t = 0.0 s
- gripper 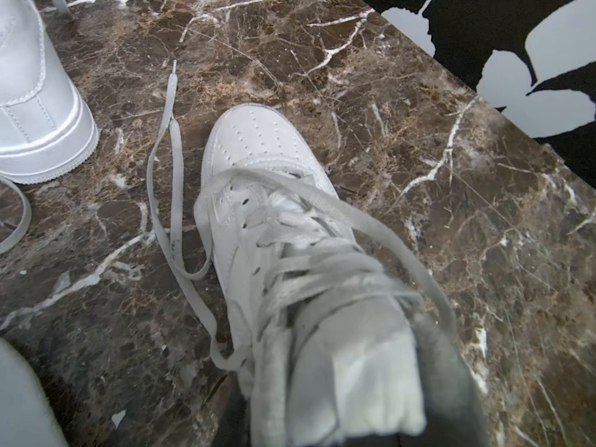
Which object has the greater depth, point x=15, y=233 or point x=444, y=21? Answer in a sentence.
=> Given point x=15, y=233 and point x=444, y=21, the farther one from the lens is point x=444, y=21.
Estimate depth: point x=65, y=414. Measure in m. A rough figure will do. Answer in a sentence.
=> Point x=65, y=414 has a depth from the camera of 0.13 metres.
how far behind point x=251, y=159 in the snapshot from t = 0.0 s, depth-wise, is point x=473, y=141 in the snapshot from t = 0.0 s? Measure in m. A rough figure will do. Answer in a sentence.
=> The depth offset of point x=473, y=141 in the snapshot from t = 0.0 s relative to point x=251, y=159 in the snapshot from t = 0.0 s is 0.16 metres.
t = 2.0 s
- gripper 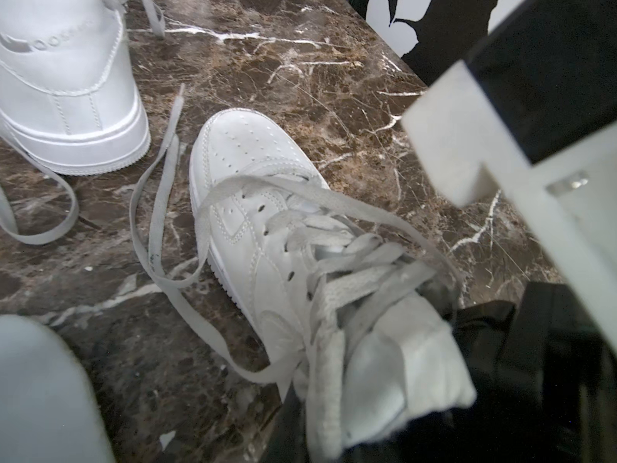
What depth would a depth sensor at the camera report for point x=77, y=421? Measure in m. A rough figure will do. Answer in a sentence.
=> Measured from the camera, point x=77, y=421 is 0.13 metres away.
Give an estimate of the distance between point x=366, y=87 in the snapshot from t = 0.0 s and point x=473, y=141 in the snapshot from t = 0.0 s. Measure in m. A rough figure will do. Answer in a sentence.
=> Point x=473, y=141 in the snapshot from t = 0.0 s lies at a distance from point x=366, y=87 in the snapshot from t = 0.0 s of about 0.13 metres.
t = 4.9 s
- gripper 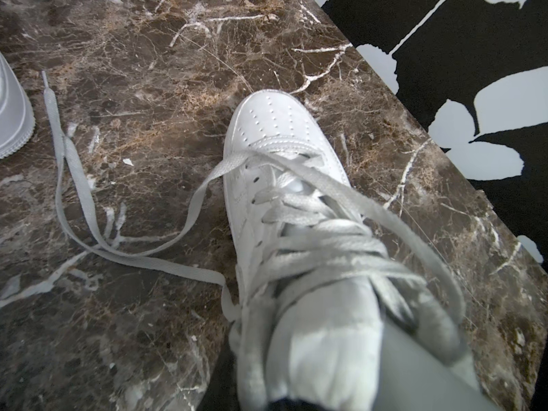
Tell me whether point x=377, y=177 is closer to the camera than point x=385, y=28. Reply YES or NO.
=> YES.
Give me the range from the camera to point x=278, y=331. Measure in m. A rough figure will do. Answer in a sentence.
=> The camera sees point x=278, y=331 at a depth of 0.06 metres.
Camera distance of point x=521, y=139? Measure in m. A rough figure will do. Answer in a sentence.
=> The estimated depth of point x=521, y=139 from the camera is 0.35 metres.
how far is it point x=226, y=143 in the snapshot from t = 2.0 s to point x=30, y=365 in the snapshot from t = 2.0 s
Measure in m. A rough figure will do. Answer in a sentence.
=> The estimated distance from point x=30, y=365 in the snapshot from t = 2.0 s to point x=226, y=143 in the snapshot from t = 2.0 s is 0.14 metres.
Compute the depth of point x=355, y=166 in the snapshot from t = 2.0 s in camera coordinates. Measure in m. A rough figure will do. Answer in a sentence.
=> The range from the camera to point x=355, y=166 in the snapshot from t = 2.0 s is 0.27 metres.
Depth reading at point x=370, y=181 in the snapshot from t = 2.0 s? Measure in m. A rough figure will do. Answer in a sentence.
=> The range from the camera to point x=370, y=181 in the snapshot from t = 2.0 s is 0.27 metres.
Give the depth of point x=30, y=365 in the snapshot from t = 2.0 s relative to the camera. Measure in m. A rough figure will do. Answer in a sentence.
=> From where the picture was taken, point x=30, y=365 in the snapshot from t = 2.0 s is about 0.13 metres away.
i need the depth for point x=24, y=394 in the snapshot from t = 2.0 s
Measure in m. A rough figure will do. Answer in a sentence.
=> Along the camera's viewing axis, point x=24, y=394 in the snapshot from t = 2.0 s is 0.13 metres out.
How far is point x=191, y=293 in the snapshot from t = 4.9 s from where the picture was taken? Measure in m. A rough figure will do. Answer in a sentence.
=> The camera is separated from point x=191, y=293 in the snapshot from t = 4.9 s by 0.16 metres.
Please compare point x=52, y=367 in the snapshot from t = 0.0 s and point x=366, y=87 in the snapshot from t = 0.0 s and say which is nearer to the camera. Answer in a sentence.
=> Of point x=52, y=367 in the snapshot from t = 0.0 s and point x=366, y=87 in the snapshot from t = 0.0 s, the camera is closer to point x=52, y=367 in the snapshot from t = 0.0 s.
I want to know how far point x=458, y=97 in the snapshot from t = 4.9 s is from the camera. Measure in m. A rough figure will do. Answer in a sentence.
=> The depth of point x=458, y=97 in the snapshot from t = 4.9 s is 0.37 metres.
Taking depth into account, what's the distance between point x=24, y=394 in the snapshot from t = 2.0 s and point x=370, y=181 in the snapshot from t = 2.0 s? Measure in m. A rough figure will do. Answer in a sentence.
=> The actual distance between point x=24, y=394 in the snapshot from t = 2.0 s and point x=370, y=181 in the snapshot from t = 2.0 s is close to 0.27 metres.
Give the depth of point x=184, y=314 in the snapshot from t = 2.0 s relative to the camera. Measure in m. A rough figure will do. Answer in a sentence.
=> The distance from the camera to point x=184, y=314 in the snapshot from t = 2.0 s is 0.17 metres.
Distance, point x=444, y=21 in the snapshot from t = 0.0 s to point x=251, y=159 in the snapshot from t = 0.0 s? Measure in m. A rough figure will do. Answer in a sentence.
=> The straight-line distance between point x=444, y=21 in the snapshot from t = 0.0 s and point x=251, y=159 in the snapshot from t = 0.0 s is 0.41 metres.
